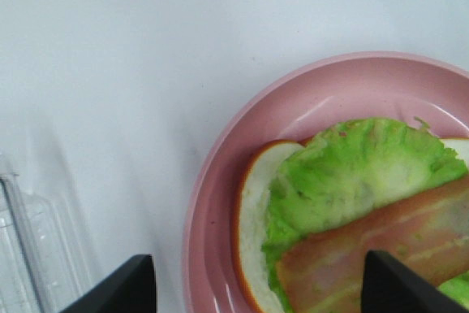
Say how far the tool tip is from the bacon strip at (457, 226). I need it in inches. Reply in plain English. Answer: Estimated at 4.7 inches.
